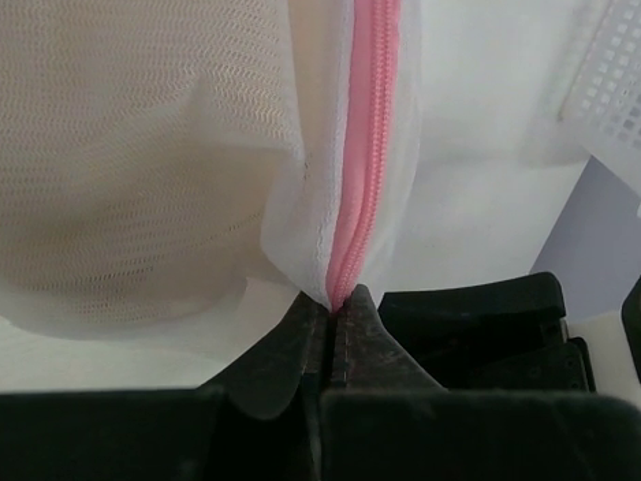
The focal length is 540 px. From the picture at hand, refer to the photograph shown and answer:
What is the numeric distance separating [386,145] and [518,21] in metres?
0.23

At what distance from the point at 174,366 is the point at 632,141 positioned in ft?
1.20

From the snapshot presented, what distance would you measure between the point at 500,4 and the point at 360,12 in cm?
18.1

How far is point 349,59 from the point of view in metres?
0.16

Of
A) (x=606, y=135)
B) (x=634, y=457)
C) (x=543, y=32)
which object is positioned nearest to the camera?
(x=634, y=457)

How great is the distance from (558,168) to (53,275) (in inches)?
18.90

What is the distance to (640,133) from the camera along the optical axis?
38.9 cm

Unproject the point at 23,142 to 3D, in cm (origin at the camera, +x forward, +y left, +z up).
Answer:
(17.3, 9.3, 3.1)

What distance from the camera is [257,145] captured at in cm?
19.8

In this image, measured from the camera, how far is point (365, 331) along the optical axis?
0.340ft

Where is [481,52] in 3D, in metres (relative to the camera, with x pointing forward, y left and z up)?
(0.317, -0.098, 0.115)

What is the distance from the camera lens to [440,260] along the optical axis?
1.451 feet

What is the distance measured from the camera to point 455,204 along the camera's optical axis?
40.3 cm

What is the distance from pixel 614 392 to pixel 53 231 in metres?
0.22

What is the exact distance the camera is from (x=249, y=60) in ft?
0.62

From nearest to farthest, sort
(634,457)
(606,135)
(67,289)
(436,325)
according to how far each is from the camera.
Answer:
(634,457) → (67,289) → (436,325) → (606,135)

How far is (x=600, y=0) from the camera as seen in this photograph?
1.286 ft

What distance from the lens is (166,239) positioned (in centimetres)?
21.8

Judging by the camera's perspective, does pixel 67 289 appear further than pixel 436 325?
No

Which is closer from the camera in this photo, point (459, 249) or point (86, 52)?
point (86, 52)

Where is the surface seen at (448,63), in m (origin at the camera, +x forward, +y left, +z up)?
(0.300, -0.074, 0.101)

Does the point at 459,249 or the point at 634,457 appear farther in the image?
the point at 459,249

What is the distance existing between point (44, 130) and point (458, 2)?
21.0 centimetres
